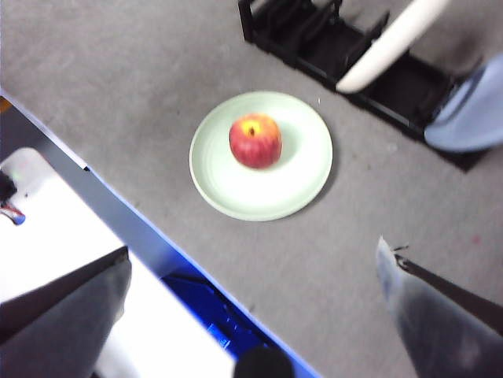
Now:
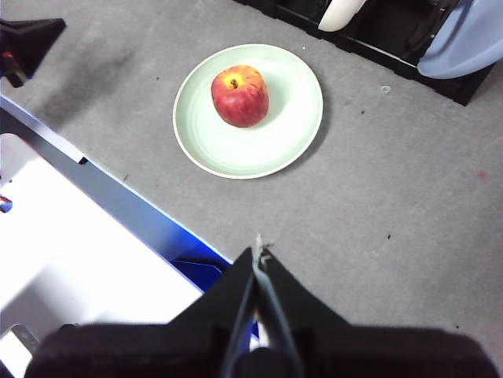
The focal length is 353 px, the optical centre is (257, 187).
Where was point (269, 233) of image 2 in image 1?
[268, 274]
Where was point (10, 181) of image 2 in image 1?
[26, 195]
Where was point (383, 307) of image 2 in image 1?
[374, 360]
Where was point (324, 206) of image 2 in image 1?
[324, 254]
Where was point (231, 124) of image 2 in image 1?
[244, 165]
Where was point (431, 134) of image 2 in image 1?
[432, 195]
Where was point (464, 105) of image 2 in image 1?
[465, 172]
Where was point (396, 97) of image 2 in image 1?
[402, 157]
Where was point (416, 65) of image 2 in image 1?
[423, 129]
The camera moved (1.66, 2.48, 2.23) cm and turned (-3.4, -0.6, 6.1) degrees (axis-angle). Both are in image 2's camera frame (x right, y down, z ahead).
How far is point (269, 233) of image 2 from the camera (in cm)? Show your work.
Same point in image 1: (268, 274)
Lens distortion: small
Without the rotation = (268, 274) rotated by (3.4, 0.6, -6.1) degrees = (280, 250)
Shift in y = 250 - 233 = 17 px
Pixels from centre = 250 - 187 = 63 px
Depth = (focal length · move down - pixels from centre · move ahead) / shift = (353 · 2.48 - 63 · 2.23) / 17 = (875.44 - 140.49) / 17 = 734.95 / 17 = 43.2 cm
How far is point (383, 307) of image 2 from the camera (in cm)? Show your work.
Same point in image 1: (374, 360)
Lens distortion: small
Without the rotation = (374, 360) rotated by (3.4, 0.6, -6.1) degrees = (391, 322)
Shift in y = 322 - 307 = 15 px
Pixels from centre = 322 - 187 = 135 px
Depth = (focal length · move down - pixels from centre · move ahead) / shift = (353 · 2.48 - 135 · 2.23) / 15 = (875.44 - 301.05) / 15 = 574.39 / 15 = 38.3 cm
